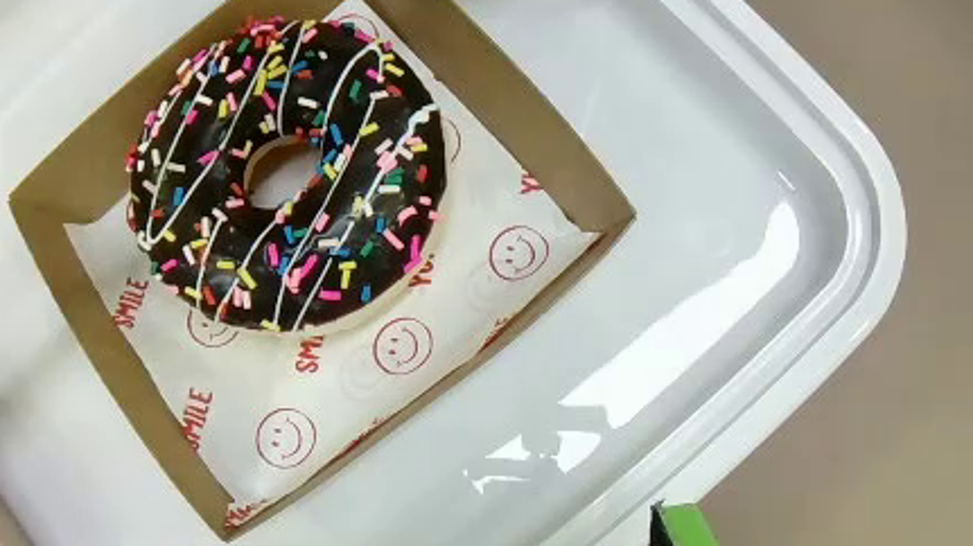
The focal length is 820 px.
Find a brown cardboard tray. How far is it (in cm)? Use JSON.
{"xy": [82, 181], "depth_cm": 25.3}
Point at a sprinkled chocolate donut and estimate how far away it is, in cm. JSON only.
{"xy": [301, 265], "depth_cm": 21.3}
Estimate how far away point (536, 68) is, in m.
0.25
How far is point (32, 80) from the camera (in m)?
0.28
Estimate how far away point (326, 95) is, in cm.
22.0
